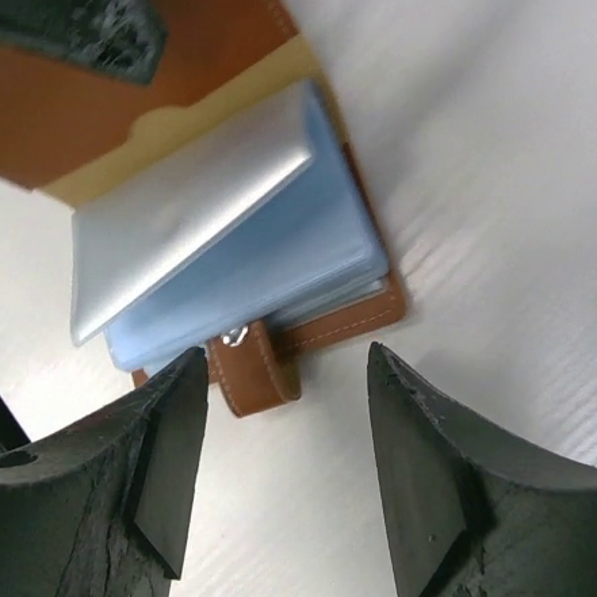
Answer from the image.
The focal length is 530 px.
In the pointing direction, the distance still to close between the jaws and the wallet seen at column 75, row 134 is 0.055 m.
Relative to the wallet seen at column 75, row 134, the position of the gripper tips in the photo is lower.
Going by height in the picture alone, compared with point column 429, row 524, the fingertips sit higher.
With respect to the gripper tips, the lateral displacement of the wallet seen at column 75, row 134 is 0.063 m to the left.
